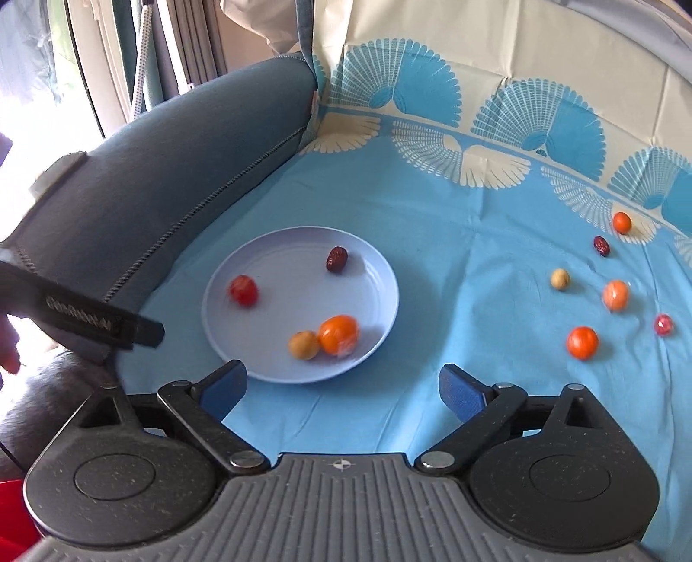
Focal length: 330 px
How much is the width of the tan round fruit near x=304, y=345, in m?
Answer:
0.029 m.
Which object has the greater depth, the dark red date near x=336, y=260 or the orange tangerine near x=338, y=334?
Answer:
The dark red date.
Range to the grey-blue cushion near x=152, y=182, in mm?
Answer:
325 mm.
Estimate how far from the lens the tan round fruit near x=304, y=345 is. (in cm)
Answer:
28.3 cm.
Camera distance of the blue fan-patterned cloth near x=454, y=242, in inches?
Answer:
15.5 in.
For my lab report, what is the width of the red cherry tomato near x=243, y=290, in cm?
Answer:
3.4 cm.
